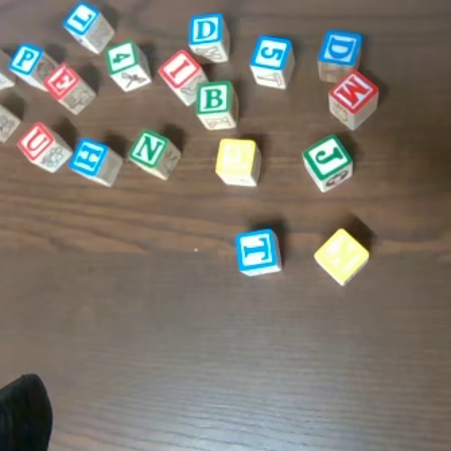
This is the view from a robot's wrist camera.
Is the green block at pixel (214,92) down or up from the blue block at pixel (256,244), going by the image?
up
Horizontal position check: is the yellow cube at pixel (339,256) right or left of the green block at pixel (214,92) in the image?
right
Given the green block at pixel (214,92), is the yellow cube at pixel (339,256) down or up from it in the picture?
down
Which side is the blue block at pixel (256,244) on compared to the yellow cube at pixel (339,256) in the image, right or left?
left
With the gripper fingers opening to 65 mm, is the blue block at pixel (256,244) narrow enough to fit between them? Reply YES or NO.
YES
